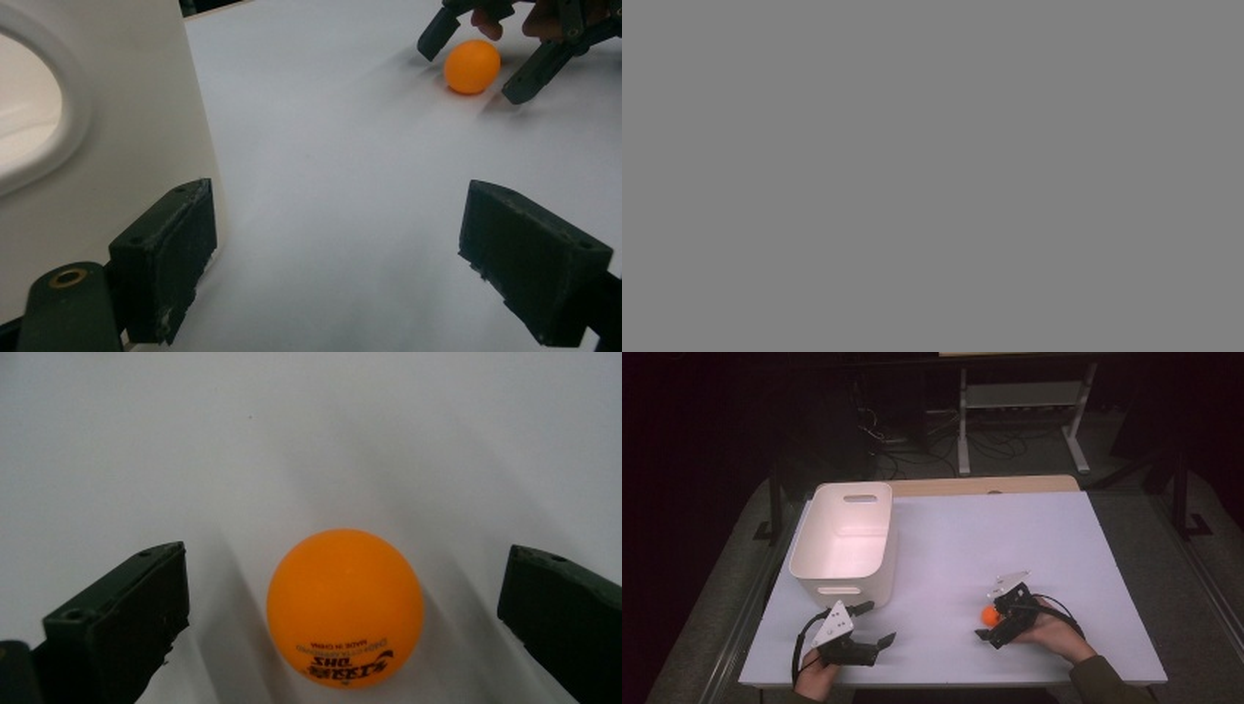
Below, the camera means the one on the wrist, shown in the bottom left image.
1. depth of the orange ball at pixel x=345, y=608
(Unit: centimetres)
6.7
2. I'd like to know the width of the orange ball at pixel x=345, y=608. (Unit: centimetres)
3.7
